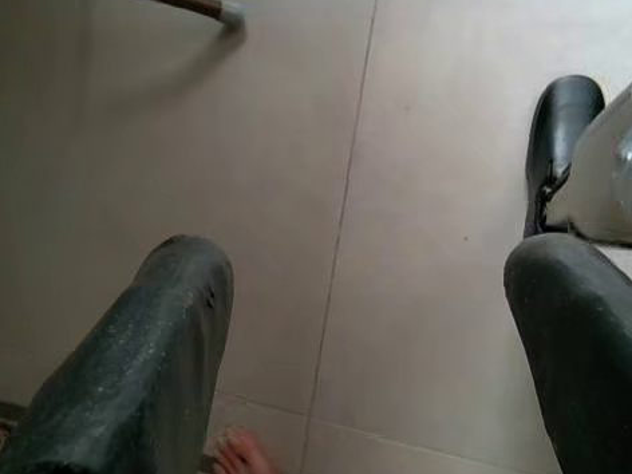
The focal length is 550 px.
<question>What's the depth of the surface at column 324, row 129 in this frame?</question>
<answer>26 inches</answer>
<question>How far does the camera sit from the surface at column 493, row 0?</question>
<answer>23 inches</answer>
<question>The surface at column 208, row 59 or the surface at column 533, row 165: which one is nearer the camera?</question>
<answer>The surface at column 533, row 165</answer>
